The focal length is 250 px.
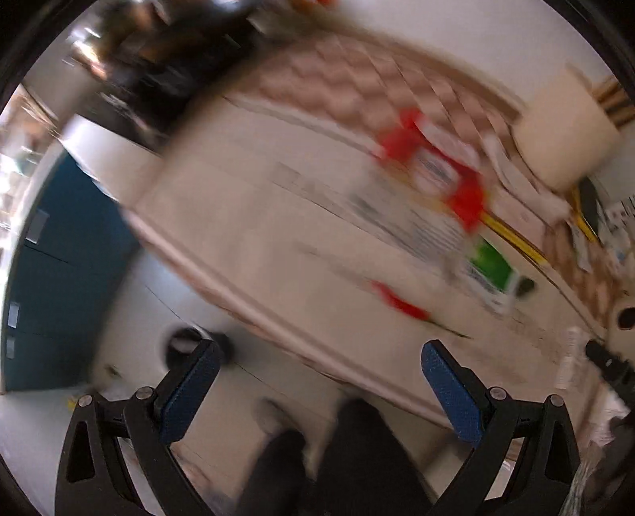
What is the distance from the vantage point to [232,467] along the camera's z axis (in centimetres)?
74.2

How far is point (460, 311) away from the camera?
0.753ft

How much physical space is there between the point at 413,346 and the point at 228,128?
361mm

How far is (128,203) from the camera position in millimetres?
260

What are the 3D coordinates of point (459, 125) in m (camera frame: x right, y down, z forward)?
(0.243, -0.230, 0.319)

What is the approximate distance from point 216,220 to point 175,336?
0.711 m

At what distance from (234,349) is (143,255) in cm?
68.8

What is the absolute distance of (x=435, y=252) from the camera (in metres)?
0.248

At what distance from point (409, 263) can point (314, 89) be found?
31.0 cm

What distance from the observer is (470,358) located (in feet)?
0.702

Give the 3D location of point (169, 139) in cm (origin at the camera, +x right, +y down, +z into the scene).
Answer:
(-22.7, -18.5, 29.1)

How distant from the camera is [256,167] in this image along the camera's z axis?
0.275 meters

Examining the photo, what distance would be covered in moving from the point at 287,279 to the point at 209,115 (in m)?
0.288

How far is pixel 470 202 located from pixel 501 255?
0.263 ft

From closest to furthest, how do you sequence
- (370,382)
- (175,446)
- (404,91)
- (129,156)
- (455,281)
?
(370,382) < (455,281) < (129,156) < (404,91) < (175,446)

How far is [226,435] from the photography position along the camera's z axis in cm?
79.2

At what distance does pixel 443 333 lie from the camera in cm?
22.3

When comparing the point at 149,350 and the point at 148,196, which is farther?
the point at 149,350

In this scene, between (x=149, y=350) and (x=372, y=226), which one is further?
(x=149, y=350)

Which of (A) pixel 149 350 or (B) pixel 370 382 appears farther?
(A) pixel 149 350

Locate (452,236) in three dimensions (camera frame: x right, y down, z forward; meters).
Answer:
(0.158, -0.026, 0.254)

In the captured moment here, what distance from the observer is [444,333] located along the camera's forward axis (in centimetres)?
22.3

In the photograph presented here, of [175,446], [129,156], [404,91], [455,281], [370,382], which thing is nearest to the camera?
[370,382]
